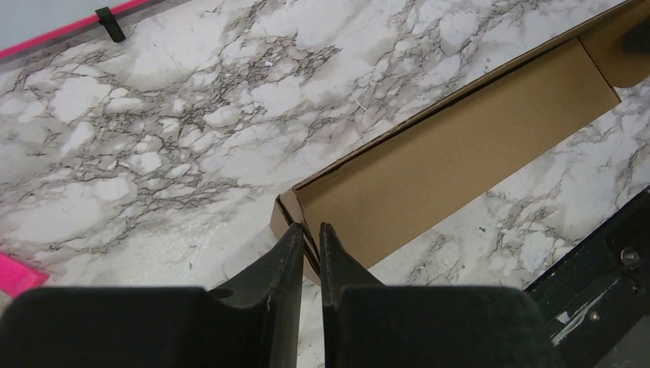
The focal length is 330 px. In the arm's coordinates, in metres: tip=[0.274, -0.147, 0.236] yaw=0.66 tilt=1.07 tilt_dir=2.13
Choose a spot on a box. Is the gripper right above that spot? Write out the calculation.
Box: at (389, 191)
Spot straight below the gripper: (280, 243)
Gap right in the image ≈ 0.050 m
Gap up in the image ≈ 0.026 m
Image right, in the arm's axes = (cos(yaw), sin(yaw)) = (cos(0.66), sin(0.66)) = (0.790, 0.613)
Image up, in the arm's axes = (-sin(yaw), cos(yaw)) = (-0.613, 0.790)
Move = gap right · image right + gap up · image up = 0.050 · (0.790, 0.613) + 0.026 · (-0.613, 0.790) = (0.024, 0.051) m
Target = tip + move = (0.274, -0.147) + (0.024, 0.051) = (0.298, -0.096) m
Length of the move = √(0.024² + 0.051²) = 0.056 m
Lined up (within 0.02 m)? 0.056 ≥ 0.02, so no
